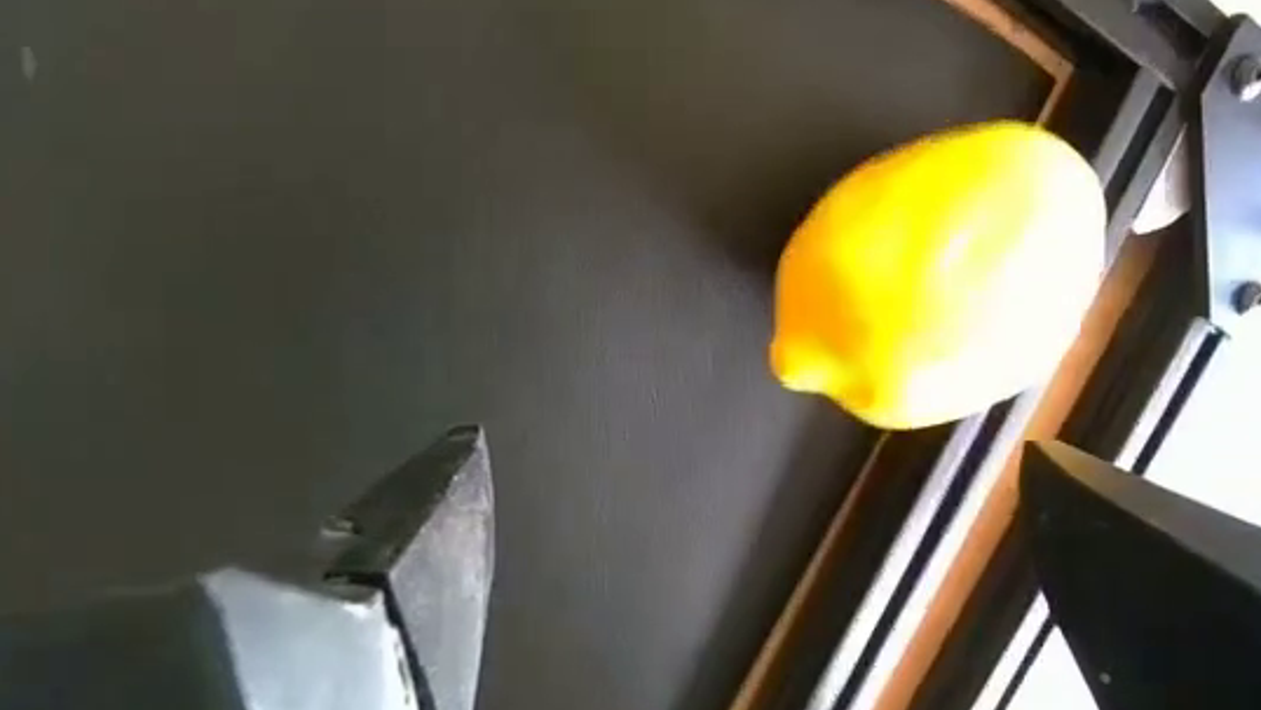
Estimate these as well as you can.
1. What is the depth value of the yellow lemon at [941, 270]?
5.4 inches
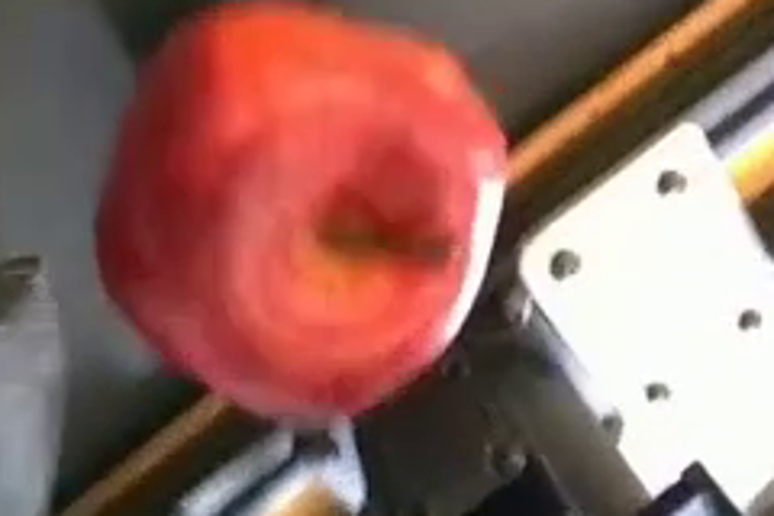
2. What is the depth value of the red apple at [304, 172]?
6.8 inches
